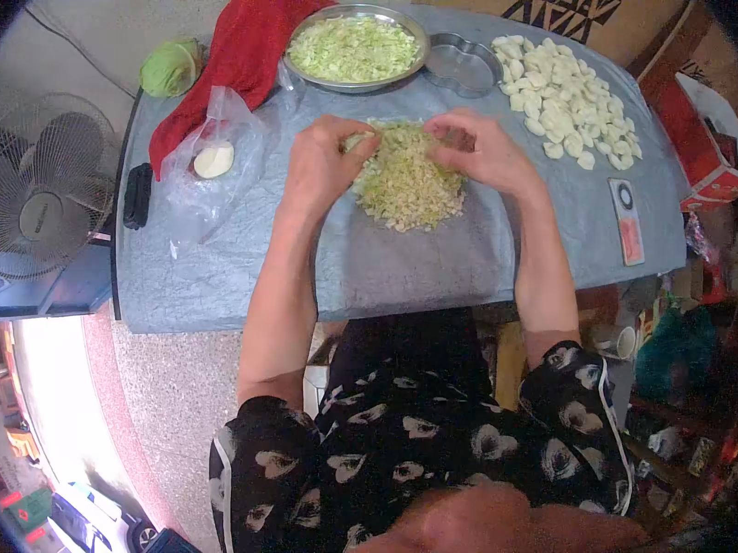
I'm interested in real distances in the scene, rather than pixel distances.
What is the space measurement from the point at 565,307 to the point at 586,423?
0.487 ft

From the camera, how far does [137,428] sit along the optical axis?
39.61 inches

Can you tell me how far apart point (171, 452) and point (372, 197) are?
1655 mm

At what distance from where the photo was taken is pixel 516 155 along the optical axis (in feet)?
0.830

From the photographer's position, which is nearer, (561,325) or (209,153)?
(561,325)

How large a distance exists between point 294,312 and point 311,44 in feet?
1.185

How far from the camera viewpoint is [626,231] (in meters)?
0.349

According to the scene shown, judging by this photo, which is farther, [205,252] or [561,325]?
[205,252]

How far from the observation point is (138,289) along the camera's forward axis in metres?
0.335

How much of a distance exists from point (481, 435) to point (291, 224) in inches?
11.74

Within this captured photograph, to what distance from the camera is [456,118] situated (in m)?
0.276

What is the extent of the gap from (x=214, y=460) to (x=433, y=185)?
1.339 ft

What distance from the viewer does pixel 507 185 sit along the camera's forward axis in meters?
0.269

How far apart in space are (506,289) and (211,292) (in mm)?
404

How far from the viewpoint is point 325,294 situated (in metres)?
0.349

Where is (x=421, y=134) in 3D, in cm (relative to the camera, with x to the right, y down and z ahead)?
(6.7, -18.2, 32.7)

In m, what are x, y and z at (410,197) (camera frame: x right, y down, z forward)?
(0.051, -0.096, 0.334)

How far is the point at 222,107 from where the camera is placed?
0.223m

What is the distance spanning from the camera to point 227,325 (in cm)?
35.2

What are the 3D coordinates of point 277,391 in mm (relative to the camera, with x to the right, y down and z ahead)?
(-110, 138, 308)

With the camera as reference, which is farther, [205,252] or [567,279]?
[205,252]
